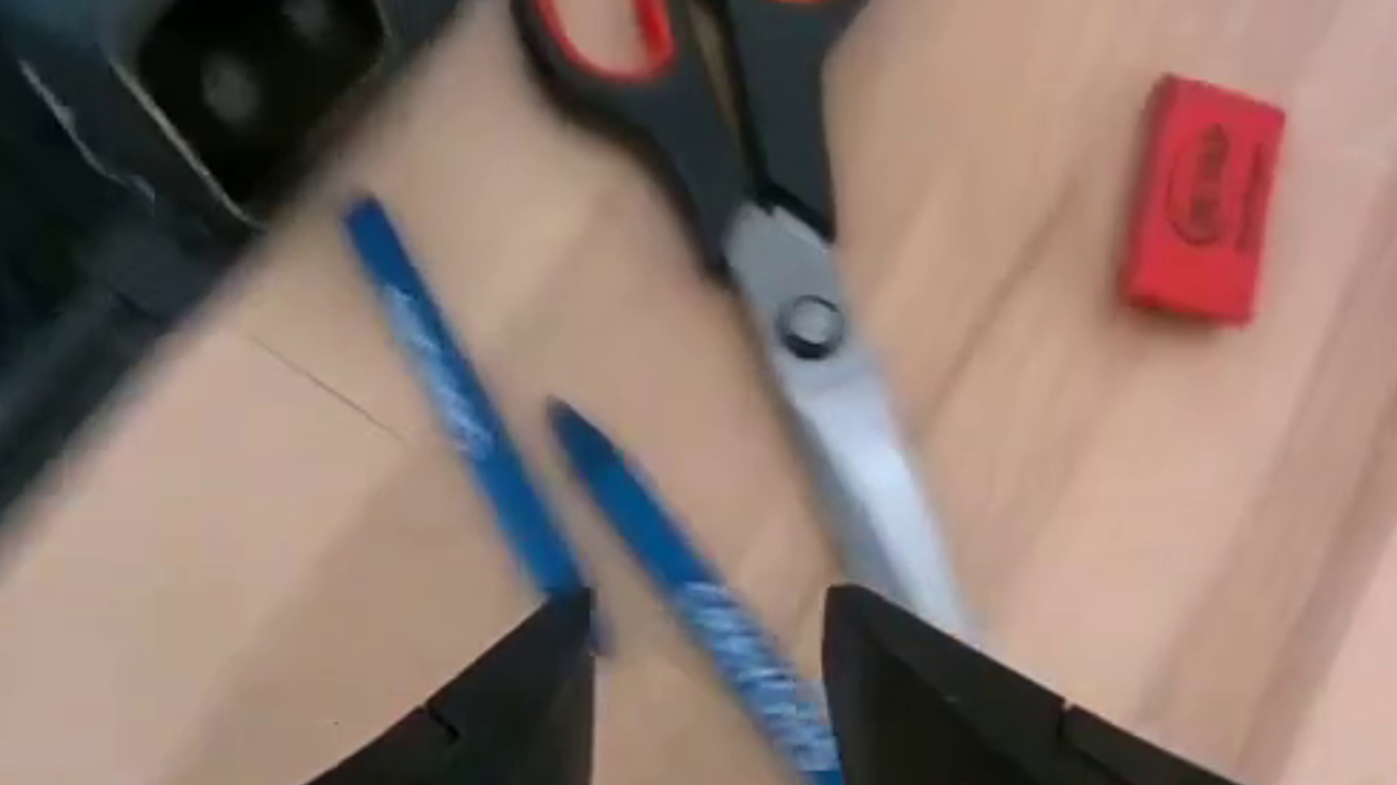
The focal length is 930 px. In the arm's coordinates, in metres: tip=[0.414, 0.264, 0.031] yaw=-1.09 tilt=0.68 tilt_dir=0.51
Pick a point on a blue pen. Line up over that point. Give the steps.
Blue pen: pixel (722, 628)
Where the gripper would land: (691, 658)
Error right in the picture ≈ 0.005 m
Error up in the picture ≈ 0.004 m
Picture right, in the arm's axes = (cos(yaw), sin(yaw)) = (cos(-1.09), sin(-1.09)) = (0.462, -0.887)
Picture up, in the arm's axes = (-sin(yaw), cos(yaw)) = (0.887, 0.462)
Move = error right × picture right + error up × picture up = 0.005 × (0.462, -0.887) + 0.004 × (0.887, 0.462) = (0.006, -0.003) m
Goal = tip + move = (0.414, 0.264) + (0.006, -0.003) = (0.420, 0.261) m
Length of the move = √(0.006² + (-0.003)²) = 0.007 m
Lined up before the move (within 0.02 m)? 0.007 < 0.02, so yes
